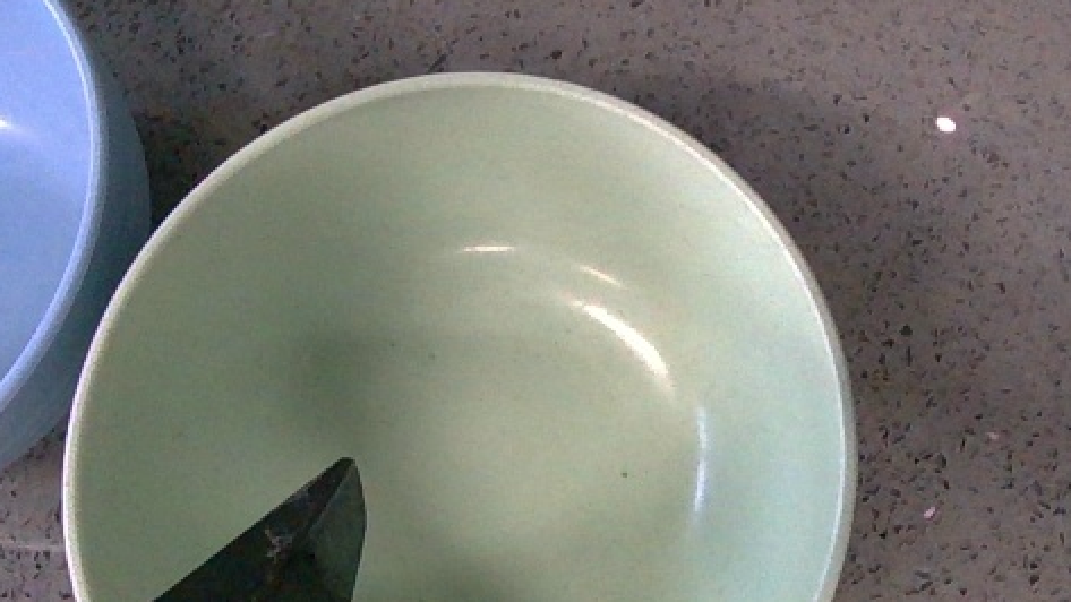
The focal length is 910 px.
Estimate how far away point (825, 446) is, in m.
0.153
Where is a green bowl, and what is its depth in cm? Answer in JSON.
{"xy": [494, 288], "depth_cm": 20.7}
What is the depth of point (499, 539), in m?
0.203
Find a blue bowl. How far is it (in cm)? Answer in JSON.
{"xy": [32, 164], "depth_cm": 22.0}
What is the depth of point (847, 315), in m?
0.216
